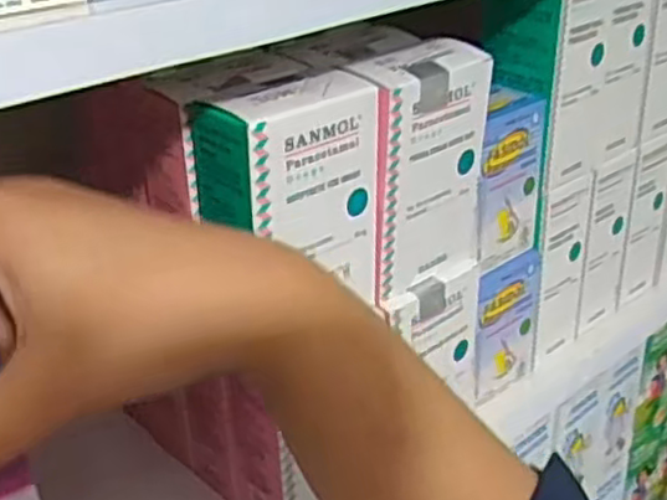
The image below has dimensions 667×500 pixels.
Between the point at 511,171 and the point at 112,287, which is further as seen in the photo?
the point at 511,171

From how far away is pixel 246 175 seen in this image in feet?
1.017

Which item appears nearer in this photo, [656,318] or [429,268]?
[429,268]

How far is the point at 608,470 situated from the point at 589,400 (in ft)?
0.302

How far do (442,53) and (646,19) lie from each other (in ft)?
0.566

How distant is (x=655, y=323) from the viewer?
1.979 feet

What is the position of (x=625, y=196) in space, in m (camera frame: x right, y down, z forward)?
(0.176, -0.032, 0.520)

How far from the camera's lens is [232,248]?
0.239 metres

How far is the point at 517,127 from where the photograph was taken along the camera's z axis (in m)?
0.421

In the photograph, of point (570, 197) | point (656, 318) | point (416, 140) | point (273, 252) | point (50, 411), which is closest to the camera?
point (50, 411)

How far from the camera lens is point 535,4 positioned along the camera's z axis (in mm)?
425

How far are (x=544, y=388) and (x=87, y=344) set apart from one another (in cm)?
35.9

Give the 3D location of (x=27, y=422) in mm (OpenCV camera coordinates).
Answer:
(-77, 43, 221)

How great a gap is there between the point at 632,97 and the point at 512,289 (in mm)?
139

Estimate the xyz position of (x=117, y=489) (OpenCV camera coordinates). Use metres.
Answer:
(-0.101, 0.112, 0.409)

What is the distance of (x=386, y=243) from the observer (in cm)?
37.3

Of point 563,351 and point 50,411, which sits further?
point 563,351

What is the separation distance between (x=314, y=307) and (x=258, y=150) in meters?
0.087

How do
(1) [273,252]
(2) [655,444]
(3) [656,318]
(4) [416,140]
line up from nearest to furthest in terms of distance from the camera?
(1) [273,252], (4) [416,140], (3) [656,318], (2) [655,444]

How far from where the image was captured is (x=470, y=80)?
0.369m

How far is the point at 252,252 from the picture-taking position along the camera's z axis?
9.50 inches

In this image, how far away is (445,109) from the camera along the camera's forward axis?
1.196ft

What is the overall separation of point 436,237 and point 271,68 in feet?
0.354
